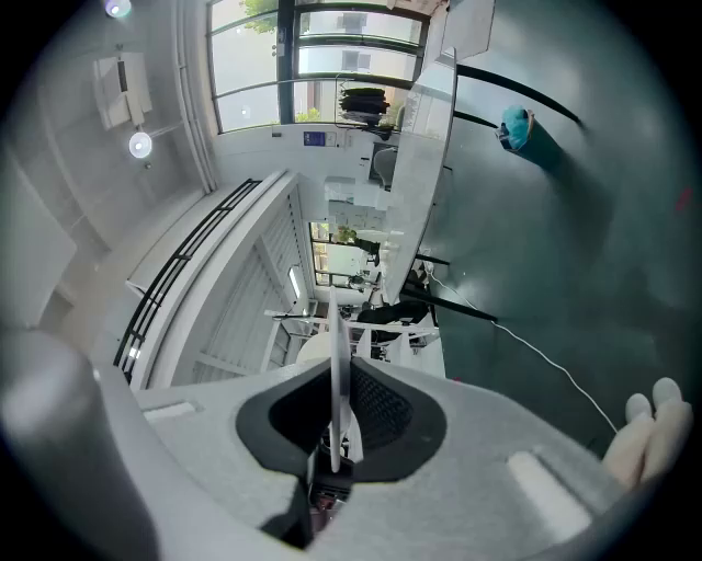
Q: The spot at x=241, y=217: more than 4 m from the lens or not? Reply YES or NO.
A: NO
